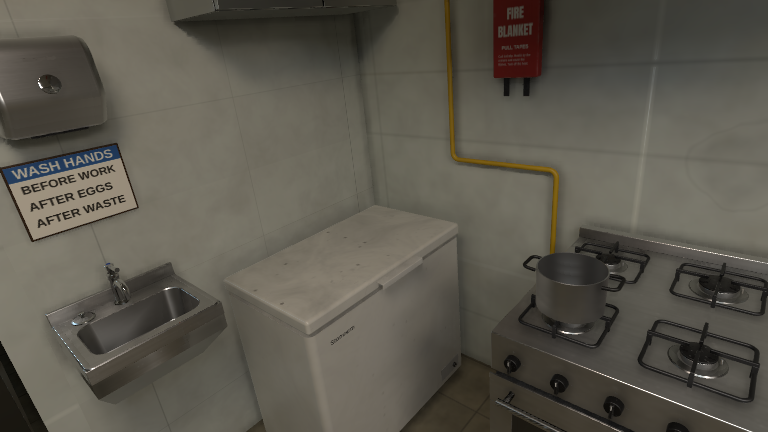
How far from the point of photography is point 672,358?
1.035m

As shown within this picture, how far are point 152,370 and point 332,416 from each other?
62.4 centimetres

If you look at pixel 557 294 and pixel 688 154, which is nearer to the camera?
pixel 557 294

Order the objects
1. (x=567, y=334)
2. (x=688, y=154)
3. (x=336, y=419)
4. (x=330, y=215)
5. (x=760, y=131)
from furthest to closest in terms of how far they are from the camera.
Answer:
(x=330, y=215)
(x=336, y=419)
(x=688, y=154)
(x=760, y=131)
(x=567, y=334)

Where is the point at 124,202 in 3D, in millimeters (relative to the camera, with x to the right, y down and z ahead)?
(-883, -46, 1471)

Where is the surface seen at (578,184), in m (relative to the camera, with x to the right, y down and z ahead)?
(0.743, -0.120, 1.653)

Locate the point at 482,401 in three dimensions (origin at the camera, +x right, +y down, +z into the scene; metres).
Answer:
(0.474, 0.893, 2.081)

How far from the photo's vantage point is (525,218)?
185.3 centimetres

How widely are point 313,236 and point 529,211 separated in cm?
95.9

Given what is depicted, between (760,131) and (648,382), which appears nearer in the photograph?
(648,382)

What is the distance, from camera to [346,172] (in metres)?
2.243

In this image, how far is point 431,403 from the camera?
2.101 meters

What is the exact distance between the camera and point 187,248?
65.96 inches

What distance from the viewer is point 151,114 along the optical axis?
1.492 meters

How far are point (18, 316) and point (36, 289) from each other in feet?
0.294

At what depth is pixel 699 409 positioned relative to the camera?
2.956 ft

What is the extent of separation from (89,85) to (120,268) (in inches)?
24.88

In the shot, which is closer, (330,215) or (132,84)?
(132,84)

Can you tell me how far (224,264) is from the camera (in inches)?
71.19

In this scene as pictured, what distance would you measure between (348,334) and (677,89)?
133.5 centimetres

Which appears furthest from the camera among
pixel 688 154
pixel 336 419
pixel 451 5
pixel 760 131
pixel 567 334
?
pixel 451 5

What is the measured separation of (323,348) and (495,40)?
1283mm

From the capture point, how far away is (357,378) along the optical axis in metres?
1.621
